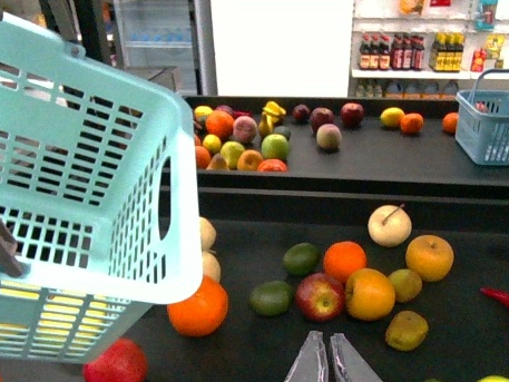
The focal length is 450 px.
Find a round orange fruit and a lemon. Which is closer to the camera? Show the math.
Round orange fruit: pixel (369, 287), depth: about 72.3 cm
Lemon: pixel (391, 116), depth: about 168.2 cm
Comparison: 72.3 < 168.2
Closer: round orange fruit
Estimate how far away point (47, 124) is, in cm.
49.4
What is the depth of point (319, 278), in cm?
73.9
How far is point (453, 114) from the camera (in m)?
1.650
